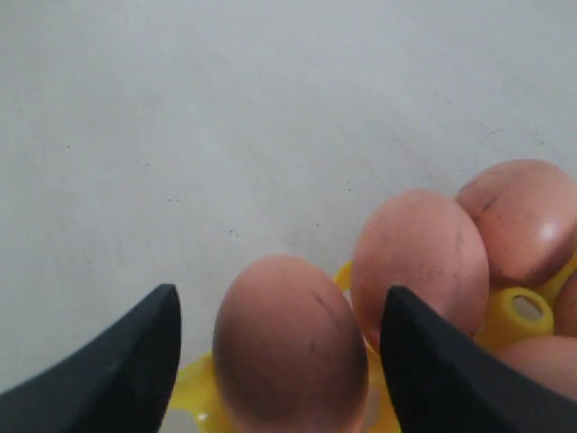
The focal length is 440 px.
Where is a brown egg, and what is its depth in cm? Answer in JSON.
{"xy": [291, 367], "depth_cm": 10.3}
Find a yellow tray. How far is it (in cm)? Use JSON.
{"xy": [506, 327], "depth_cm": 13.6}
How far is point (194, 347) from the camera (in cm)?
18.4
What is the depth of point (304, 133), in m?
0.270
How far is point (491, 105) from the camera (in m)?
0.284
